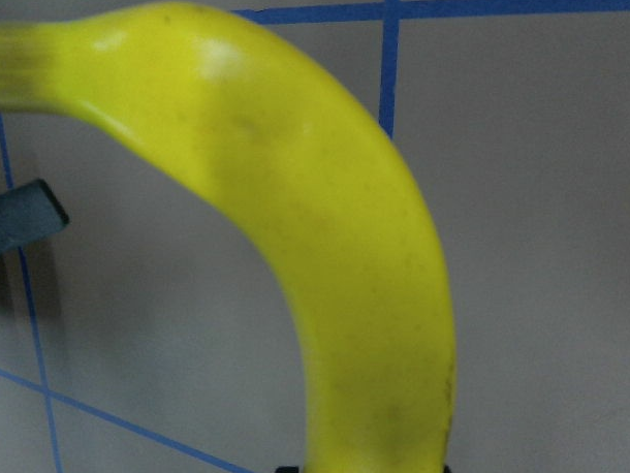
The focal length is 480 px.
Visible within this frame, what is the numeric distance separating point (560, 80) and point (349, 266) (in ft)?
0.764

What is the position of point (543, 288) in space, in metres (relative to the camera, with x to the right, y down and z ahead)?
(0.141, 0.032, 0.291)

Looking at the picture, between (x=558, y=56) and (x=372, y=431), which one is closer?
(x=372, y=431)

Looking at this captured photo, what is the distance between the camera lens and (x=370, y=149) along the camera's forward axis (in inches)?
3.36

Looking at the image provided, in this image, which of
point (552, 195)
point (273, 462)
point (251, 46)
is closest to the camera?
point (251, 46)

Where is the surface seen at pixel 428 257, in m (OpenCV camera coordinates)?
(0.021, 0.004, 0.089)

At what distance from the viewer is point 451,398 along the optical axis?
0.327 ft

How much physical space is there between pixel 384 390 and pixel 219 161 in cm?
5.4

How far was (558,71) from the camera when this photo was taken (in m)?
0.257

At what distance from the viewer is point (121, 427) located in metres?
0.526

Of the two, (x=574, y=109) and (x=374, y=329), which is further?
(x=574, y=109)

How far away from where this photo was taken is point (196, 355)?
442 millimetres

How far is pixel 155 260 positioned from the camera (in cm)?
43.3

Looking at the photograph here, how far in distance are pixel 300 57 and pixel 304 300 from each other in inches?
1.79

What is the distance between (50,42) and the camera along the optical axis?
0.087 meters

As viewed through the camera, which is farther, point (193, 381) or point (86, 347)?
point (86, 347)

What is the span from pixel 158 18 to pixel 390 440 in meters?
0.093

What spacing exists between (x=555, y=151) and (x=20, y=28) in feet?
0.862

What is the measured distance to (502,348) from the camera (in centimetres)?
31.3

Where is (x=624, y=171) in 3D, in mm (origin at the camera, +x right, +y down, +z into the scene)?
(168, -35, 256)

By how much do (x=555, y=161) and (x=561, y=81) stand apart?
44 millimetres

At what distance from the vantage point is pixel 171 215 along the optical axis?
1.345 feet

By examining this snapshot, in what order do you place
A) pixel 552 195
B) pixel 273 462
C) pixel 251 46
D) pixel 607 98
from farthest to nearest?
pixel 273 462
pixel 552 195
pixel 607 98
pixel 251 46
